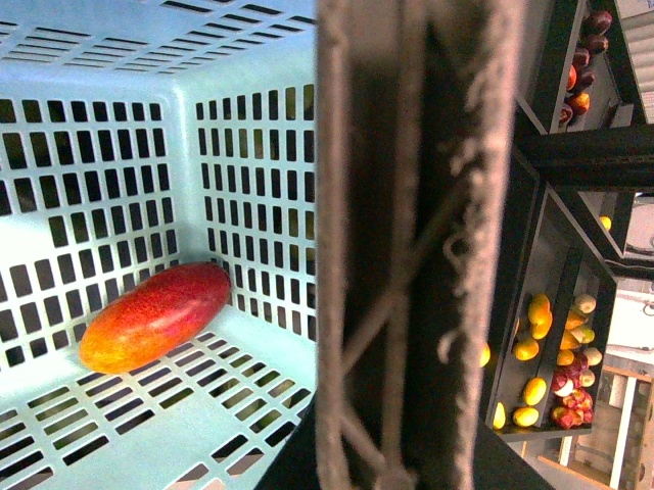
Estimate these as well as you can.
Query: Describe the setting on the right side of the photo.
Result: It looks like a produce display, with fruit sitting in dark compartments.
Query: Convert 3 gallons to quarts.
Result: Three gallons is 12 quarts.
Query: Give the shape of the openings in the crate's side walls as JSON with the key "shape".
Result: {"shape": "rectangular"}
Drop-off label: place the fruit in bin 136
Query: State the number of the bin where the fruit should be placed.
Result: The fruit should be placed in bin 136.
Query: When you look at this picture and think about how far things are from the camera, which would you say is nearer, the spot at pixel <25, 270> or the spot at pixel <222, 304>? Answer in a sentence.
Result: Of the spot at pixel <222, 304> and the spot at pixel <25, 270>, the one nearer the lens is the spot at pixel <25, 270>.
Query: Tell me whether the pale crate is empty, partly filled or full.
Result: The part of the crate in view is mostly empty, with a single item inside.
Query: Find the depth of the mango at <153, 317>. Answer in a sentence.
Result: The distance between the lens and the mango at <153, 317> is 27.2 cm.
